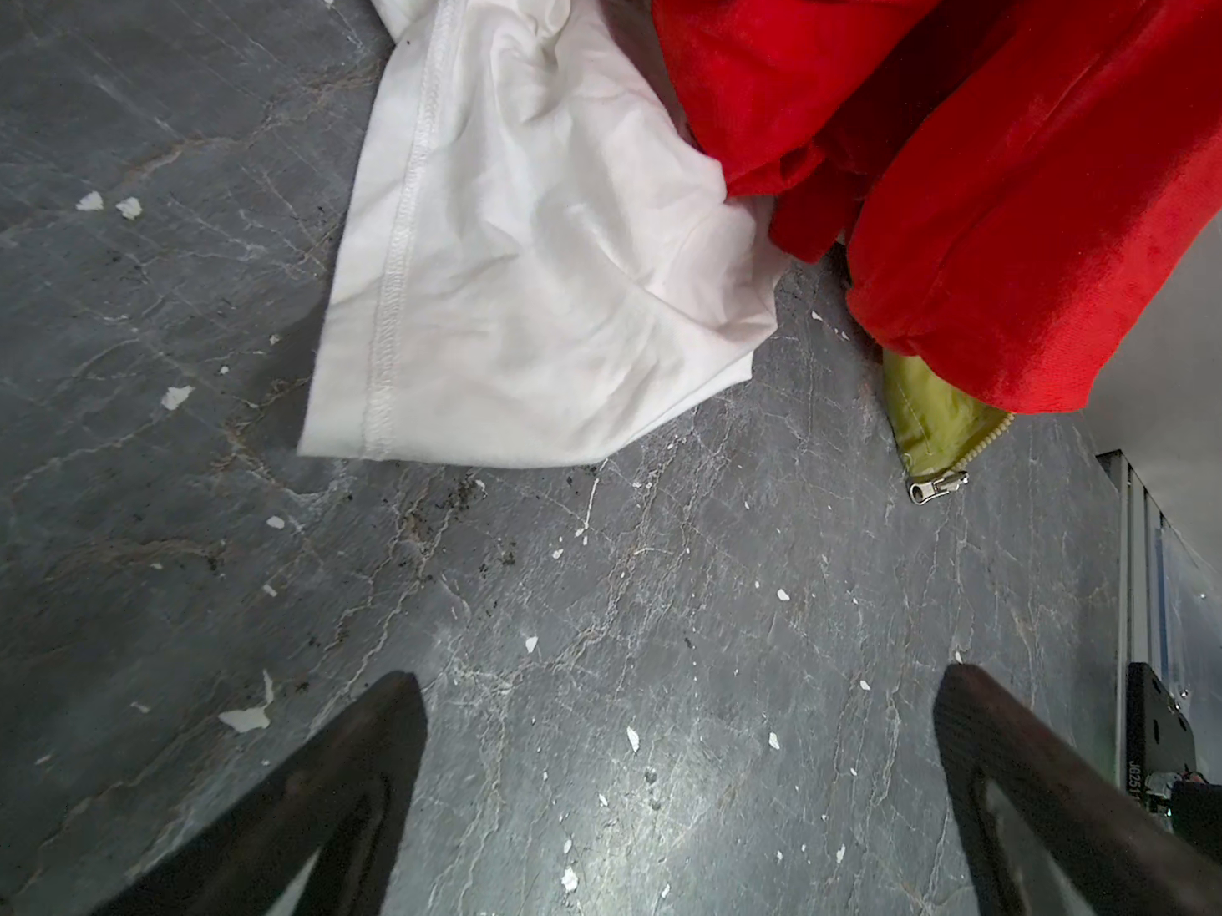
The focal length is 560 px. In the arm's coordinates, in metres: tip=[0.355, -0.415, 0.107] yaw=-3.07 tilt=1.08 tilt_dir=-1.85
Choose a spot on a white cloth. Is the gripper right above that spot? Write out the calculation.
White cloth: pixel (554, 295)
Spot straight below the gripper: (502, 723)
Error right in the image ≈ -0.009 m (measured parallel to the ground, though from here the point appears right of the landing spot)
Error up in the image ≈ 0.123 m
Image right, in the arm's axes = (cos(yaw), sin(yaw)) = (cos(-3.07), sin(-3.07)) = (-0.997, -0.072)
Image up, in the arm's axes = (-sin(yaw), cos(yaw)) = (0.072, -0.997)
Move = error right · image right + error up · image up = -0.009 · (-0.997, -0.072) + 0.123 · (0.072, -0.997) = (0.018, -0.122) m
New position = tip + move = (0.355, -0.415) + (0.018, -0.122) = (0.373, -0.537) m
Distance to move = √(0.018² + (-0.122)²) = 0.123 m
Lined up (within 0.02 m)? 0.123 ≥ 0.02, so no
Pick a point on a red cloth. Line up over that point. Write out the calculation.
Red cloth: pixel (1122, 83)
Spot straight below the gripper: (502, 723)
Error right in the image ≈ 0.091 m
Error up in the image ≈ 0.140 m
Image right, in the arm's axes = (cos(yaw), sin(yaw)) = (cos(-3.07), sin(-3.07)) = (-0.997, -0.072)
Image up, in the arm's axes = (-sin(yaw), cos(yaw)) = (0.072, -0.997)
Move = error right · image right + error up · image up = 0.091 · (-0.997, -0.072) + 0.140 · (0.072, -0.997) = (-0.081, -0.146) m
New position = tip + move = (0.355, -0.415) + (-0.081, -0.146) = (0.274, -0.561) m
Distance to move = √((-0.081)² + (-0.146)²) = 0.167 m
Lined up already (within 0.02 m)? 0.167 ≥ 0.02, so no
